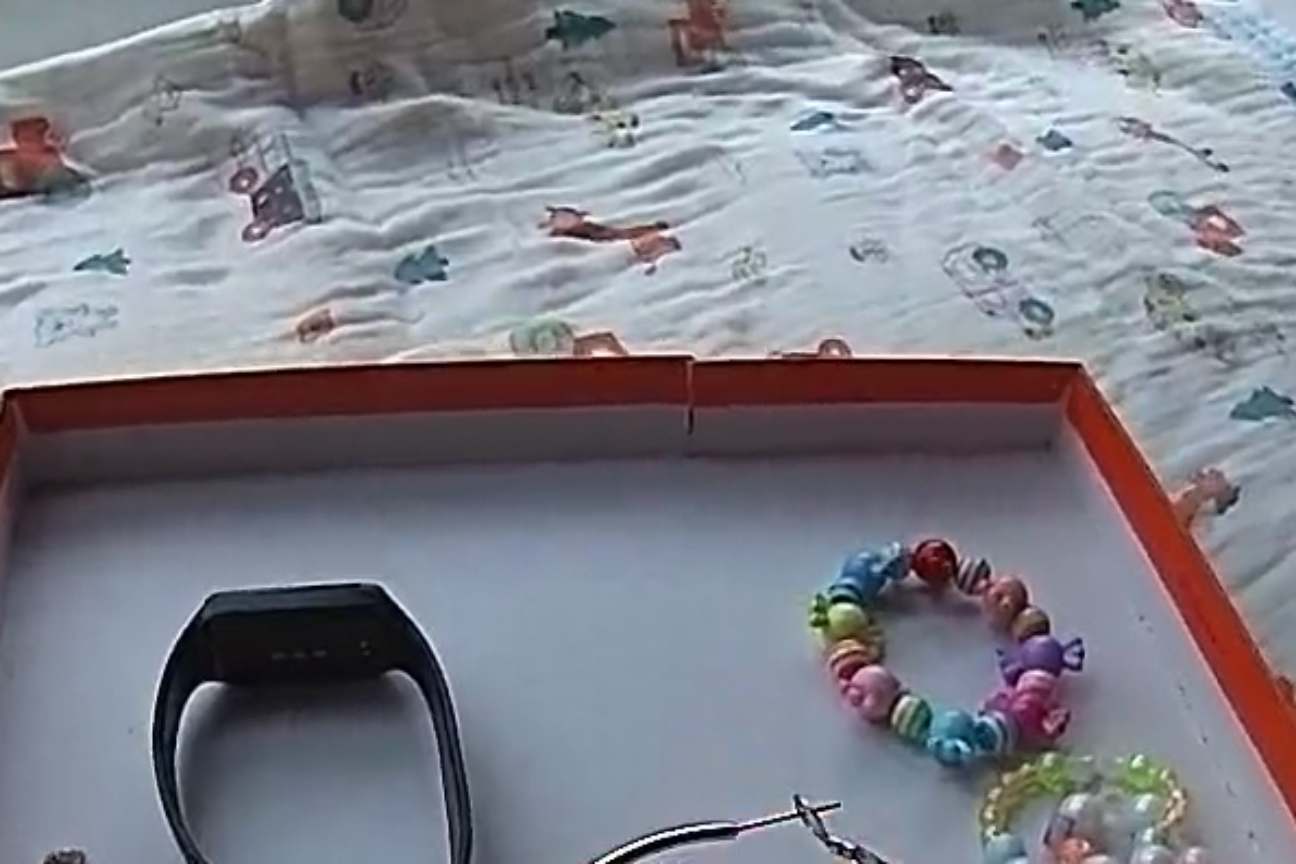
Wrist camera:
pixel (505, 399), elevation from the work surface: 15 mm
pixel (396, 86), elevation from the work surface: 17 mm
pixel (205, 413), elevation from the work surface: 17 mm
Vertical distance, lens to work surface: 240 mm
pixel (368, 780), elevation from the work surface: 0 mm
